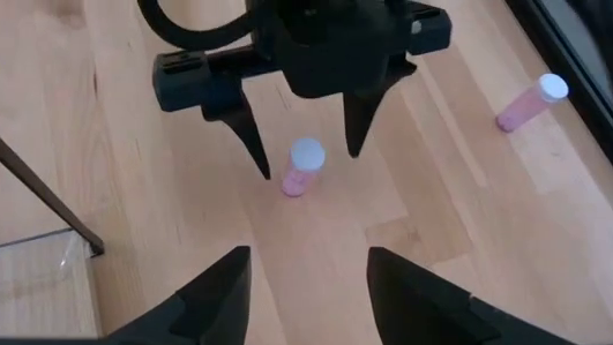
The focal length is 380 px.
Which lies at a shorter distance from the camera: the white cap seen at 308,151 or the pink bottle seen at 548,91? The closer one is the white cap.
